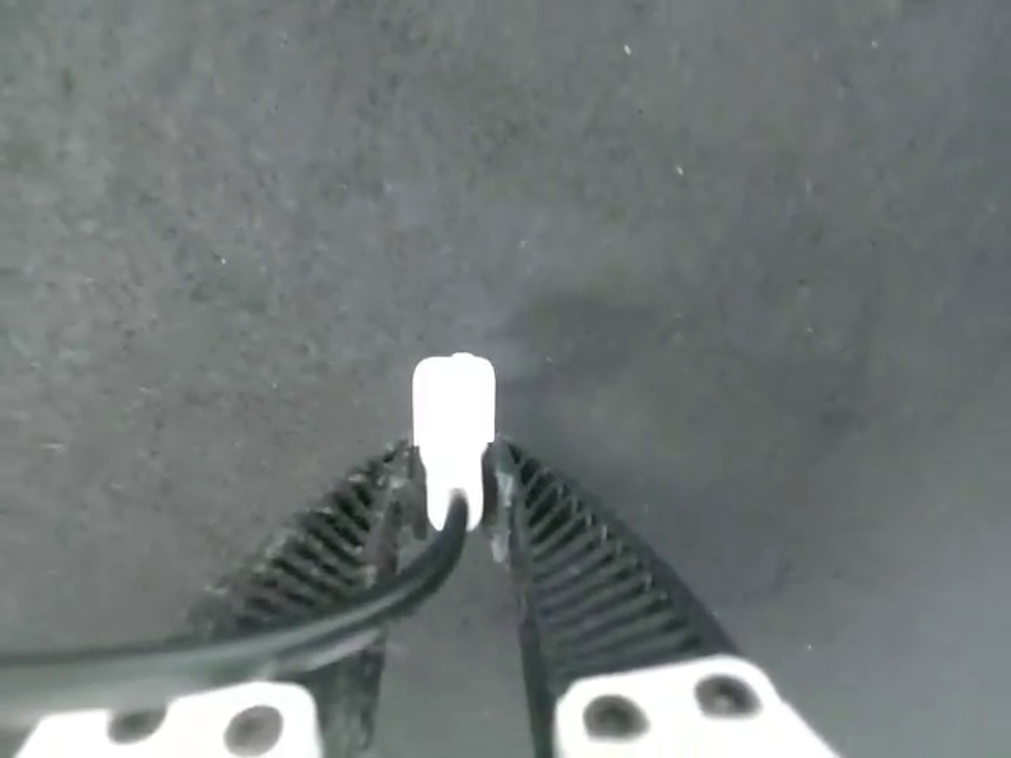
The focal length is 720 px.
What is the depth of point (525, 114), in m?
0.14
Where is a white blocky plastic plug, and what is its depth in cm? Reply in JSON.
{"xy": [454, 386], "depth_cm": 13.2}
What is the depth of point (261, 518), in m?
0.18
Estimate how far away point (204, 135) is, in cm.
13.8
